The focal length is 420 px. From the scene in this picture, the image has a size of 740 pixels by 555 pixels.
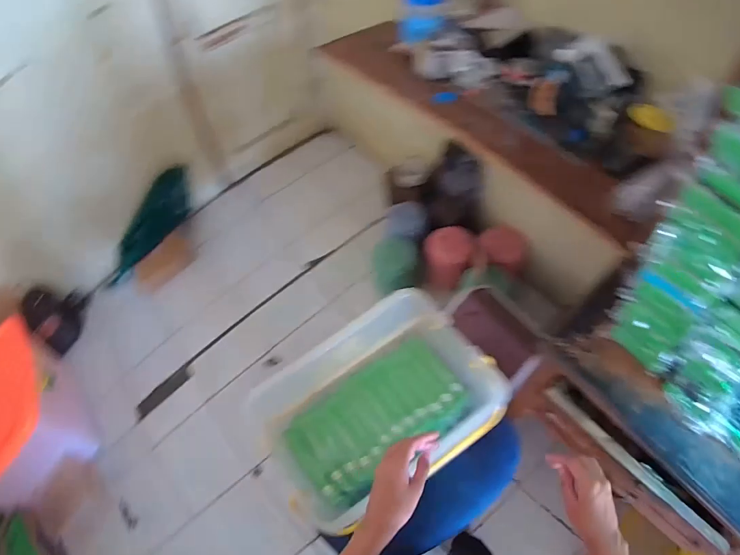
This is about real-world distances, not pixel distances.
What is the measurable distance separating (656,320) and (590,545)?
30.3cm

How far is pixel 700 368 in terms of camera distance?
1.406 ft

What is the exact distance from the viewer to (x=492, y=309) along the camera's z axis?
0.969 m

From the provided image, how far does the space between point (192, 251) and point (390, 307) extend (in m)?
1.172

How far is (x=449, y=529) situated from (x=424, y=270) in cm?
84.8

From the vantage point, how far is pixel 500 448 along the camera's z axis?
0.708 metres

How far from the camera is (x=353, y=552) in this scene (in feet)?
1.295

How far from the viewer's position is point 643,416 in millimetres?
466

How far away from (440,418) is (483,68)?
716 mm

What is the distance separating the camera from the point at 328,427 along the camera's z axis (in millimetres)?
714

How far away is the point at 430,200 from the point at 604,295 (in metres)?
0.936

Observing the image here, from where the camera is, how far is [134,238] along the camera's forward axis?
4.728ft

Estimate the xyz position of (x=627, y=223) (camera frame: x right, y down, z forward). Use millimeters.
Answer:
(458, -102, 651)

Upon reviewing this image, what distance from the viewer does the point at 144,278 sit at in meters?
1.470

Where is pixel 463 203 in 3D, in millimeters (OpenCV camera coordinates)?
(317, -256, 1403)

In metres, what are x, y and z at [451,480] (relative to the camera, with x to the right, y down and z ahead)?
(0.132, 0.361, 0.676)

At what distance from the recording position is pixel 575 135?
2.386ft

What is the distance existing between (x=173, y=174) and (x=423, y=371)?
4.304 ft
